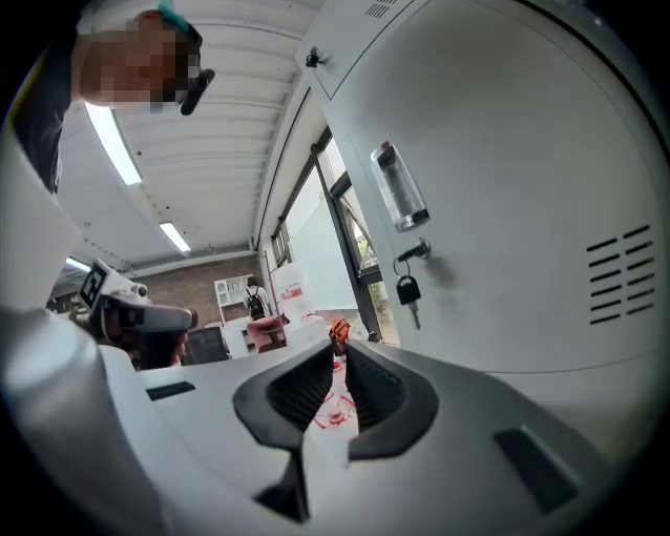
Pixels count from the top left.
What's the camera's distance to the key near (410, 289)?
[A] 0.25 meters [B] 0.14 meters
Answer:
[B] 0.14 meters
Please identify which of point (426, 317) and point (217, 292) is nearest the camera.
[A] point (217, 292) [B] point (426, 317)
Answer:
[B] point (426, 317)
What's the camera's distance to point (411, 215)?
[A] 0.22 meters [B] 0.15 meters [C] 0.30 meters
Answer:
[B] 0.15 meters
Give me the depth of the recessed handle near (400, 185).
[A] 0.15 meters [B] 0.30 meters [C] 0.59 meters
Answer:
[A] 0.15 meters
Can you tell how far point (321, 310) is from the camera?
[A] 2.39 meters [B] 6.62 meters [C] 3.98 meters
Answer:
[A] 2.39 meters
Of the two, point (276, 263) and point (332, 147), which one is farther back?
[A] point (332, 147) [B] point (276, 263)
Answer:
[B] point (276, 263)
How far into the scene is point (306, 294), counting from the camera?
[A] 1.29 meters [B] 4.66 meters [C] 2.45 meters
Answer:
[A] 1.29 meters
How far would I have to move to get from the recessed handle near (400, 185) to the key near (410, 289) in a straight line?
[A] 0.11 meters [B] 0.06 meters [C] 0.03 meters
Answer:
[A] 0.11 meters
